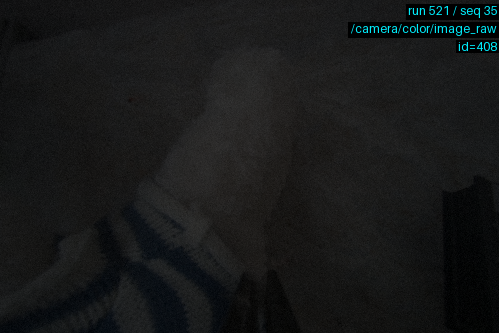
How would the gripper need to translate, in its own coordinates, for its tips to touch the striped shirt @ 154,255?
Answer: 4.4 centimetres to the left, 1.6 centimetres up, 0.2 centimetres forward.
